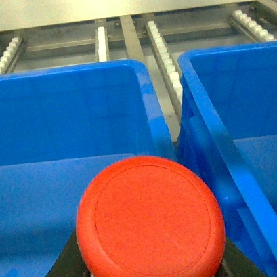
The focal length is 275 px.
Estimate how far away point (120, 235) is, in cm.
6.1
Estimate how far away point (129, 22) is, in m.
0.836
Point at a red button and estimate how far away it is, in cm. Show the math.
Pixel: (151, 226)
Edges: (76, 230), (224, 230)
Apparent size = 224 - 76 = 148 px
Actual size ≈ 3.5 cm
Distance = focal length * actual size / apparent size = 275 * 3.5 / 148 = 6.5 cm
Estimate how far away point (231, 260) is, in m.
0.068
